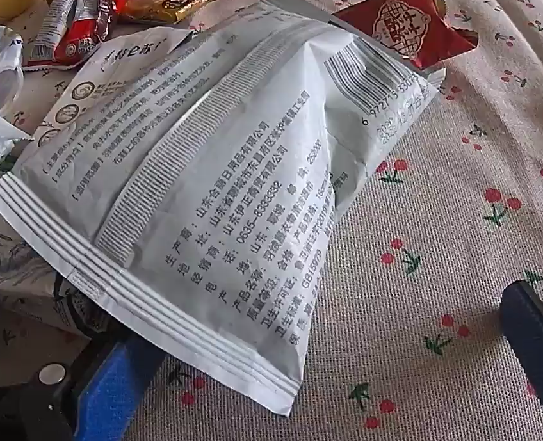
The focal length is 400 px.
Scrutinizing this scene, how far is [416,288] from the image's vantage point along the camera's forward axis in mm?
118

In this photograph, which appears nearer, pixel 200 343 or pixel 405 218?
pixel 200 343

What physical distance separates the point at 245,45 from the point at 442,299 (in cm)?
10.4

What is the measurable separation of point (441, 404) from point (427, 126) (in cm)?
10.3

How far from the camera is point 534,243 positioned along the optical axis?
115mm

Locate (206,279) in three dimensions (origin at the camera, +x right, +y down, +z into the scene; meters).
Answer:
(-0.016, 0.014, 0.095)

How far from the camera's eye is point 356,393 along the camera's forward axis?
10.7cm

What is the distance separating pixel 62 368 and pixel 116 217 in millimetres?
40

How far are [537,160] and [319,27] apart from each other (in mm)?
99

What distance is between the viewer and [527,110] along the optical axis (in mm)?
138

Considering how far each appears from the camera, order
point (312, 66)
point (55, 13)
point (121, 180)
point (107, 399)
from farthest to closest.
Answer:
point (55, 13), point (312, 66), point (121, 180), point (107, 399)

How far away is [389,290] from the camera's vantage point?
0.392 feet

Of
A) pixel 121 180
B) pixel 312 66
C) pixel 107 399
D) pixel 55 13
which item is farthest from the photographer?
pixel 55 13

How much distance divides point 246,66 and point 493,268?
103mm

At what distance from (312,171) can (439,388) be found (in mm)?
75

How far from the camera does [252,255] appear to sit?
9.8 cm

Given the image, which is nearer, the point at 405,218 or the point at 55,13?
the point at 405,218

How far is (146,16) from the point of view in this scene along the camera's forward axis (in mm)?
205

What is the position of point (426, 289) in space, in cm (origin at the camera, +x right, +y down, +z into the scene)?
(4.8, 2.3, 11.7)

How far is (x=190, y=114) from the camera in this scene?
107 mm

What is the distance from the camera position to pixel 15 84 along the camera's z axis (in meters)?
0.201

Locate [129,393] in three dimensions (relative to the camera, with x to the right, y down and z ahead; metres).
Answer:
(-0.037, 0.043, 0.087)

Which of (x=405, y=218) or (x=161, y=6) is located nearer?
(x=405, y=218)
